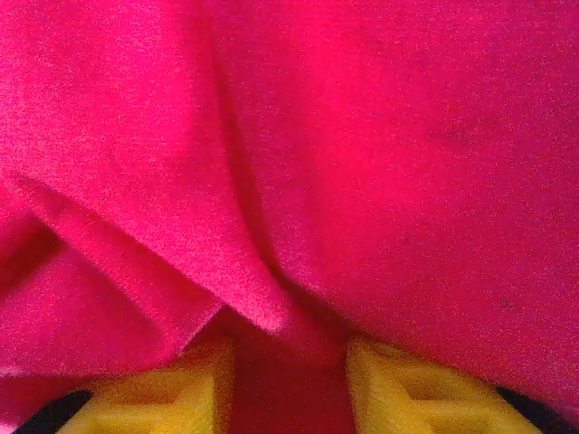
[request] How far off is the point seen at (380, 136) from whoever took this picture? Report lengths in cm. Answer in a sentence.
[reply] In camera coordinates, the point seen at (380, 136) has a depth of 6.8 centimetres.
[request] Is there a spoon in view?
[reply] No, there isn't.
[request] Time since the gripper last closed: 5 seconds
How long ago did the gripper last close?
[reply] 5 seconds ago
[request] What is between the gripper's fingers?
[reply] Part of the pinkish-red cloth.
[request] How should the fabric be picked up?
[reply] Pinch a raised fold and lift gently.
